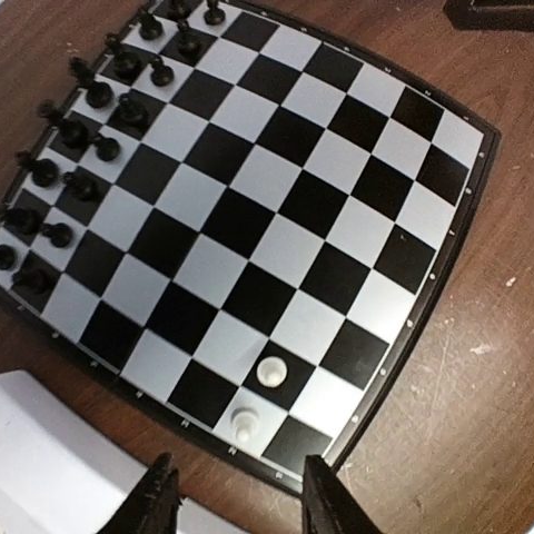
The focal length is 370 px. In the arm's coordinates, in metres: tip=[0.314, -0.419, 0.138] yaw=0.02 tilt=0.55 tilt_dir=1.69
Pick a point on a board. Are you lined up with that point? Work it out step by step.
Board: at (283, 216)
Where the gripper would land: (252, 397)
Gap right in the picture ≈ 0.017 m
Gap up in the picture ≈ 0.102 m
Picture right, in the arm's axes = (cos(yaw), sin(yaw)) = (cos(0.02), sin(0.02)) = (1.000, 0.020)
Picture up, in the arm's axes = (-sin(yaw), cos(yaw)) = (-0.020, 1.000)
Move = gap right × picture right + gap up × picture up = 0.017 × (1.000, 0.020) + 0.102 × (-0.020, 1.000) = (0.015, 0.102) m
Goal = tip + move = (0.314, -0.419) + (0.015, 0.102) = (0.329, -0.317) m
Distance to move = √(0.015² + 0.102²) = 0.103 m
Lined up (within 0.02 m)? 0.103 ≥ 0.02, so no
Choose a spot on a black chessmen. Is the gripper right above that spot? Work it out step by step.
Black chessmen: at (45, 171)
Where the gripper would land: (252, 397)
Gap right in the picture ≈ -0.133 m
Gap up in the picture ≈ 0.135 m
Picture right, in the arm's axes = (cos(yaw), sin(yaw)) = (cos(0.02), sin(0.02)) = (1.000, 0.020)
Picture up, in the arm's axes = (-sin(yaw), cos(yaw)) = (-0.020, 1.000)
Move = gap right × picture right + gap up × picture up = -0.133 × (1.000, 0.020) + 0.135 × (-0.020, 1.000) = (-0.136, 0.132) m
Goal = tip + move = (0.314, -0.419) + (-0.136, 0.132) = (0.178, -0.287) m
Distance to move = √((-0.136)² + 0.132²) = 0.190 m
Lined up (within 0.02 m)? 0.190 ≥ 0.02, so no
